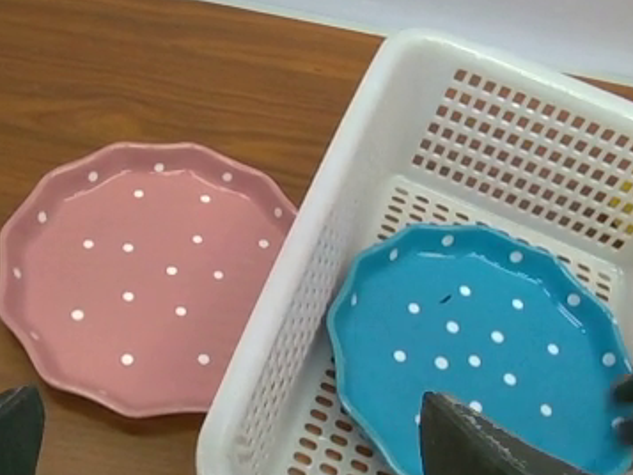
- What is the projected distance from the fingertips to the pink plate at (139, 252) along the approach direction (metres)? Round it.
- 0.23 metres
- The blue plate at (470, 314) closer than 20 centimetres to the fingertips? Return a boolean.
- false
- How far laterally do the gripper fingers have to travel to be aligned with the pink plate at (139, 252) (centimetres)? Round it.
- left 7 centimetres
